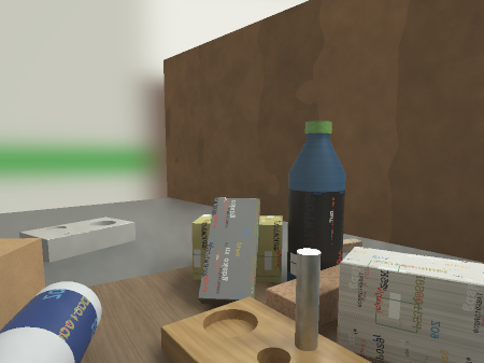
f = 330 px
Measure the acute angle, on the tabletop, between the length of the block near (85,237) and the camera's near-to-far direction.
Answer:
35°
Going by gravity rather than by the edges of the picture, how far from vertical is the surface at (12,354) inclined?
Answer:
60°
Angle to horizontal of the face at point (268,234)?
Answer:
90°
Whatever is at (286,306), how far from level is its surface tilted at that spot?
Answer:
89°
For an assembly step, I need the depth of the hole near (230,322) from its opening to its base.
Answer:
0.9 centimetres
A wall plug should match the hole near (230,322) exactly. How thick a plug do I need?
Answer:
4.4 centimetres
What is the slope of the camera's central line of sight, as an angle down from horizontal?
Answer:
5°
